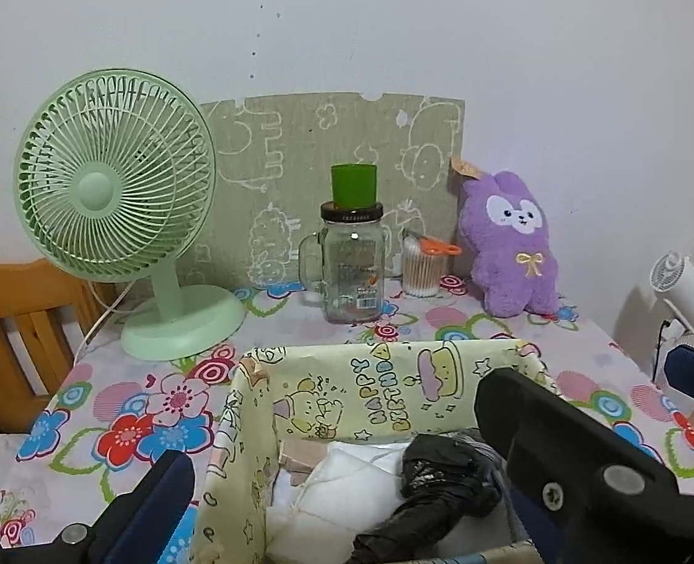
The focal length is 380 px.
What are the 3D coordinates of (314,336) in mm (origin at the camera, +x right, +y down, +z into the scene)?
(-38, 63, 443)

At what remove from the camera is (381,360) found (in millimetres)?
240

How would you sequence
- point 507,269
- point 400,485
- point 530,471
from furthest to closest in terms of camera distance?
point 507,269
point 400,485
point 530,471

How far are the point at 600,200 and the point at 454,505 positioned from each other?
659 millimetres

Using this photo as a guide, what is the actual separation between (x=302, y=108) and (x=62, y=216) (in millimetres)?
337

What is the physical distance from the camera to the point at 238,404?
19.5 centimetres

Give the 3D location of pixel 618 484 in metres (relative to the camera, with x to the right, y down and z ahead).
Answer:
(0.039, 0.027, 0.038)

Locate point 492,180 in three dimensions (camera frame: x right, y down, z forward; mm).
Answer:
(213, -158, 528)

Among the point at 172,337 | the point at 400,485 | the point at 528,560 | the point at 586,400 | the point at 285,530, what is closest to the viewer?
the point at 528,560

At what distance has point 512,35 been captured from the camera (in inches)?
18.24

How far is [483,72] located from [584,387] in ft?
1.496

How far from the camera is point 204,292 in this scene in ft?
1.653

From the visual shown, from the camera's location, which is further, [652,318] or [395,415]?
[652,318]

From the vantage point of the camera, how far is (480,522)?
0.201 m

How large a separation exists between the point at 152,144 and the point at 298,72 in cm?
27.0

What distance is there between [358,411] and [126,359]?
313 millimetres

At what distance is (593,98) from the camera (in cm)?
51.0

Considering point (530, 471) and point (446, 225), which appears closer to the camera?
point (530, 471)

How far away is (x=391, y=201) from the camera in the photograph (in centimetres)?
56.0

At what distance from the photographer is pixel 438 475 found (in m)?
0.180

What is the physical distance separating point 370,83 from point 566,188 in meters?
0.371

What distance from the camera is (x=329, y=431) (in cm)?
25.6

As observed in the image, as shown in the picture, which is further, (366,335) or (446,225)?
(446,225)
